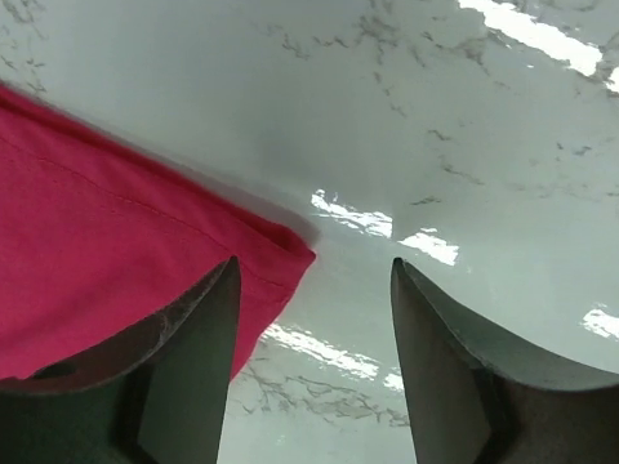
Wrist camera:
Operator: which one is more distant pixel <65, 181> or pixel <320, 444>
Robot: pixel <320, 444>
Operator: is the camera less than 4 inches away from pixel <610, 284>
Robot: no
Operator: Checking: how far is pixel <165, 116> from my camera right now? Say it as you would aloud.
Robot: six inches
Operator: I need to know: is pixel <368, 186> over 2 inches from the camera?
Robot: yes
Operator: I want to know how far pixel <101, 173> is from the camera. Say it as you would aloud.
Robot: six inches
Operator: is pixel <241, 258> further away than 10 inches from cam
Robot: no
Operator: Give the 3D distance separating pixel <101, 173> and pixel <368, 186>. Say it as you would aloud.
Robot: three inches
